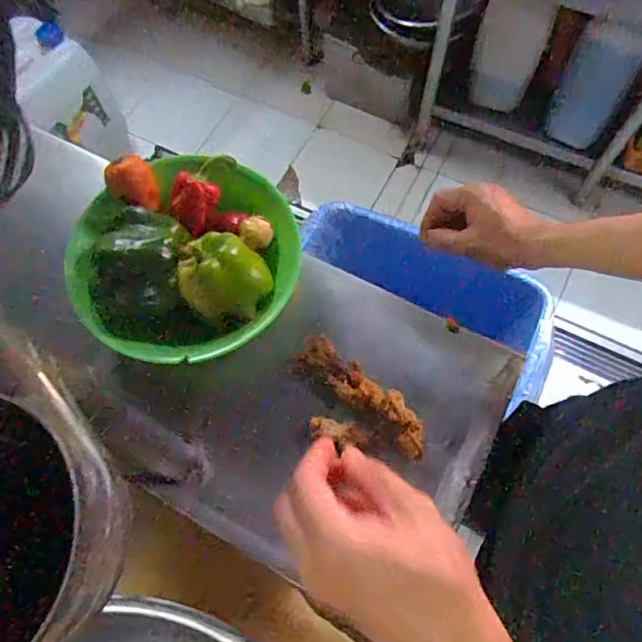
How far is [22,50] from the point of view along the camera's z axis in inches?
51.19

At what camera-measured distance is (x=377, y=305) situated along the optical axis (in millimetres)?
551

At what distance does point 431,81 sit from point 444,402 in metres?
1.408

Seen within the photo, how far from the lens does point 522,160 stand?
168.5 cm

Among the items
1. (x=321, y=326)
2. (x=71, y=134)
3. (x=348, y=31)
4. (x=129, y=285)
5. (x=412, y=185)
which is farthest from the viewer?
(x=412, y=185)

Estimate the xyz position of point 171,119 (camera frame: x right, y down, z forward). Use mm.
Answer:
(-531, -714, 1863)

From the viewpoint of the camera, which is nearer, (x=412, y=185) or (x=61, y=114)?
(x=61, y=114)

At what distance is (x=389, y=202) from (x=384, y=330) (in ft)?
4.340

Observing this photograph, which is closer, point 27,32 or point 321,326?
point 321,326

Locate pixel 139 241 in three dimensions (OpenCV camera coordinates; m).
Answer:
(-0.154, -0.067, 0.446)

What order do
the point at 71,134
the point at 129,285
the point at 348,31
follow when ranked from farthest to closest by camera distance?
the point at 348,31, the point at 71,134, the point at 129,285

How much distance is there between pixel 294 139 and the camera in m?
1.946

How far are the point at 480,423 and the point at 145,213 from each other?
366 mm

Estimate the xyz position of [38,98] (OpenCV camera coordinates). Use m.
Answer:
(-0.722, -0.568, 1.341)

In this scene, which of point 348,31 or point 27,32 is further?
point 348,31

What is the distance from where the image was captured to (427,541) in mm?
270

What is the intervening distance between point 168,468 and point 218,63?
5.215 feet

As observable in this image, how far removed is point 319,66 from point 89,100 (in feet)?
2.351

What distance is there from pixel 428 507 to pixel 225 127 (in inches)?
73.32

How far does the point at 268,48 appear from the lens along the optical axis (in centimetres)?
165.8

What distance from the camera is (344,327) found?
1.797ft

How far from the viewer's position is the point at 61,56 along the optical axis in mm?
1331

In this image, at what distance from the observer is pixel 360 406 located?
50.3 cm
